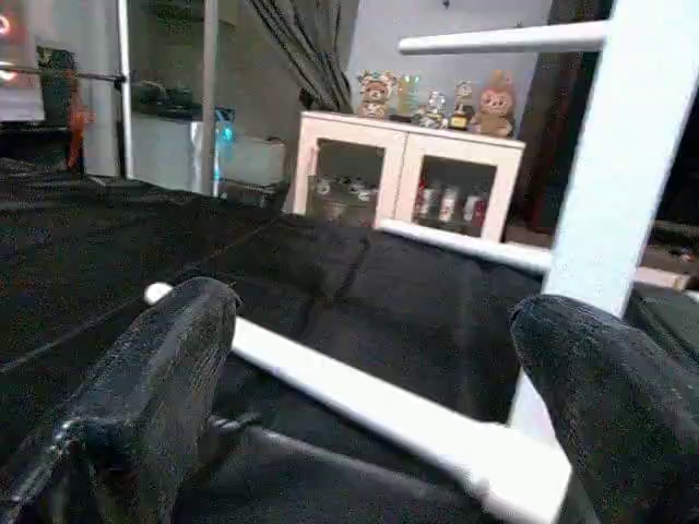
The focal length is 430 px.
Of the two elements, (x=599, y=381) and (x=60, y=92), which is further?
(x=60, y=92)

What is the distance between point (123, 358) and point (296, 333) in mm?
347

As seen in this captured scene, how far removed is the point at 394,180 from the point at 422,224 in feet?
0.622

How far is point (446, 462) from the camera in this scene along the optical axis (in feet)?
0.841

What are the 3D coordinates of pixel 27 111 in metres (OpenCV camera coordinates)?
(-1.120, -0.541, 1.466)

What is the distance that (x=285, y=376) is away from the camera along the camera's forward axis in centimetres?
31.7

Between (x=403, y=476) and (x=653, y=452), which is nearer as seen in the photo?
(x=653, y=452)

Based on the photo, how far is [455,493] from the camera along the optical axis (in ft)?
0.800

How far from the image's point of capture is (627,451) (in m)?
0.067

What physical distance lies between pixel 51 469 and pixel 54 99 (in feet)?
6.286

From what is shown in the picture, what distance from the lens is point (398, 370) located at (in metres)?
0.370

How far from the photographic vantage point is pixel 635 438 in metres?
0.066

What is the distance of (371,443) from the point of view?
0.273 metres

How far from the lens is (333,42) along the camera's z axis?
5.043 feet

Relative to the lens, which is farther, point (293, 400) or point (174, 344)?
point (293, 400)

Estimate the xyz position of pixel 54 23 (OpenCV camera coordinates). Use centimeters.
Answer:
(-112.3, -92.5, 160.0)

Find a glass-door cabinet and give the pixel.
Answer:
(409, 174)
